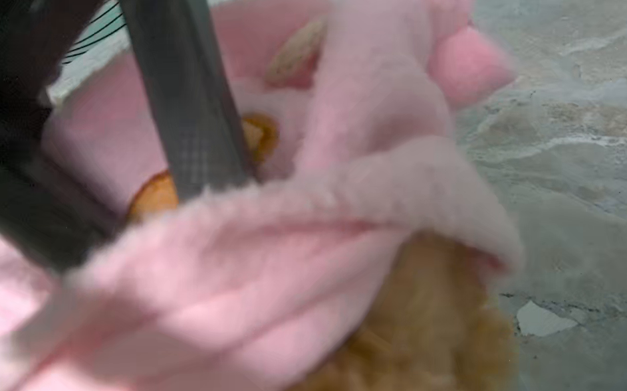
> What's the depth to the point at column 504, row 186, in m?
0.253 meters.
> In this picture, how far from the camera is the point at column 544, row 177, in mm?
250 millimeters.
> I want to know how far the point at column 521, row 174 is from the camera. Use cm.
25.6 centimeters.
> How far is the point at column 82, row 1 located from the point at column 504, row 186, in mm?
231 millimeters.
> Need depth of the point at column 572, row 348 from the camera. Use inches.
7.6 inches.
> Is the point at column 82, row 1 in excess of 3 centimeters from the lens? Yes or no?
Yes.
